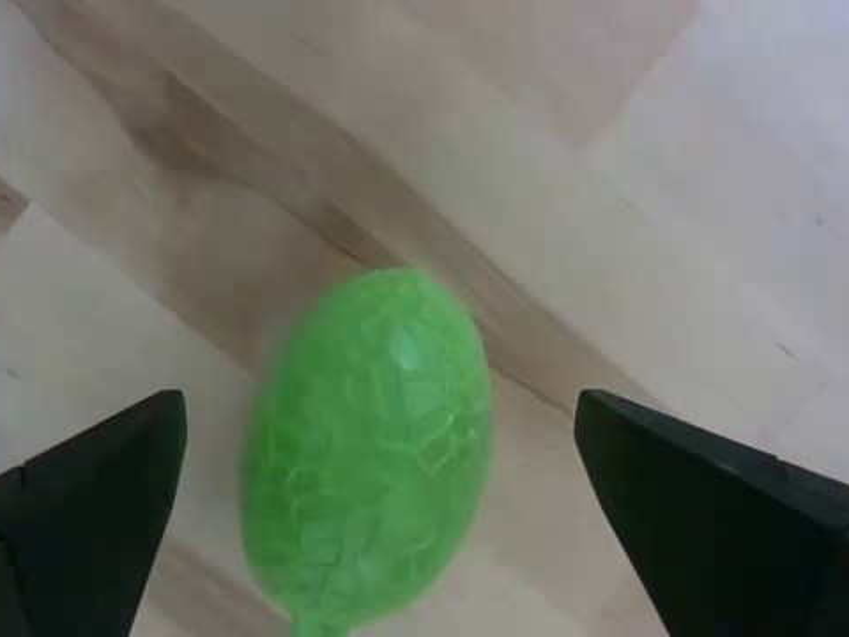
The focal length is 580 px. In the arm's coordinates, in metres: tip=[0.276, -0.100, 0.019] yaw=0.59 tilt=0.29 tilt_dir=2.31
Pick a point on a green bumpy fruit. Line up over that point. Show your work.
Green bumpy fruit: at (368, 457)
Where the gripper would land: (401, 416)
Error right in the picture: about -0.006 m
Error up in the picture: about -0.004 m
Picture right, in the arm's axes = (cos(yaw), sin(yaw)) = (cos(0.59), sin(0.59)) = (0.831, 0.556)
Picture up, in the arm's axes = (-sin(yaw), cos(yaw)) = (-0.556, 0.831)
Move = error right * picture right + error up * picture up = -0.006 * (0.831, 0.556) + (-0.004) * (-0.556, 0.831) = (-0.003, -0.007) m
New position = tip + move = (0.276, -0.100) + (-0.003, -0.007) = (0.273, -0.107) m
Length of the move = sqrt((-0.003)^2 + (-0.007)^2) = 0.008 m
Lined up before moving (within 0.02 m)? 0.008 < 0.02, so yes
